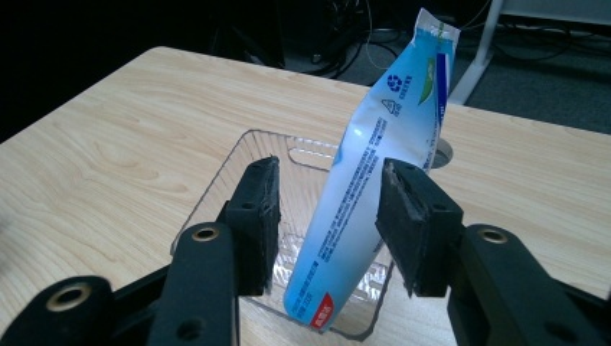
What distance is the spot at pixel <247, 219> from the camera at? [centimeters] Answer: From the viewpoint of this photo, the spot at pixel <247, 219> is 7.4 cm away.
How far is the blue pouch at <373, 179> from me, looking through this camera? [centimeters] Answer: Measured from the camera, the blue pouch at <373, 179> is 14.2 cm away.
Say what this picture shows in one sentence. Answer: A black two-fingered gripper is positioned around a light blue printed package at a clear plastic tray on a light wooden table.
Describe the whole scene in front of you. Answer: Your two black gripper fingers are on either side of a light blue and white package with printed text, which is upright and tilted over a clear plastic tray. The tray sits on a light wood-grain table. Behind the table are a dark floor, some cables and a pale metal leg.
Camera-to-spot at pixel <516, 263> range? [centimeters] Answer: In camera coordinates, the spot at pixel <516, 263> has a depth of 6.0 cm.
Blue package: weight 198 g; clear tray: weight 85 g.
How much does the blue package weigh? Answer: The blue package weighs 198 g.
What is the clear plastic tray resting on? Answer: A wooden table
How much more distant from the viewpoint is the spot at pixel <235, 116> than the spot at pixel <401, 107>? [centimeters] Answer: The distance from the camera to the spot at pixel <235, 116> exceeds that to the spot at pixel <401, 107> by 29.1 cm.
